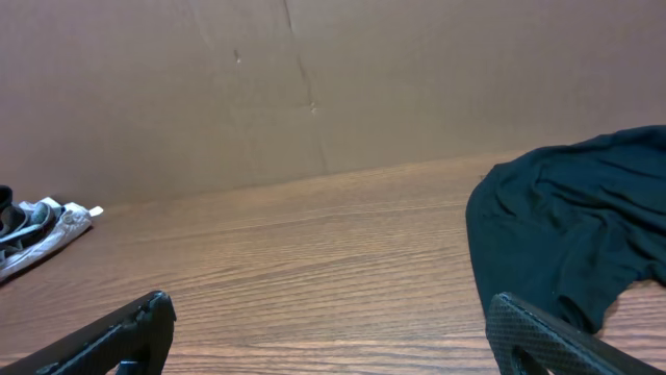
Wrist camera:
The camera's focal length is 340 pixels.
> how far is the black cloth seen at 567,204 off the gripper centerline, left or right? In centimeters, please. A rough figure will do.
right 28
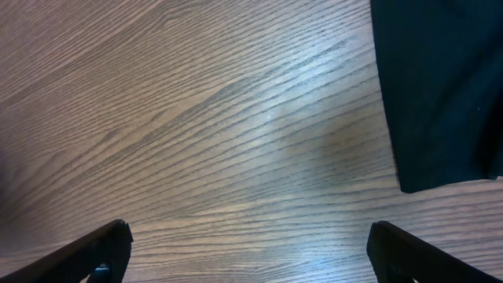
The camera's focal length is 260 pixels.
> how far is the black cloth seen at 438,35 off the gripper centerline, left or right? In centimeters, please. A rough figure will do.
right 14
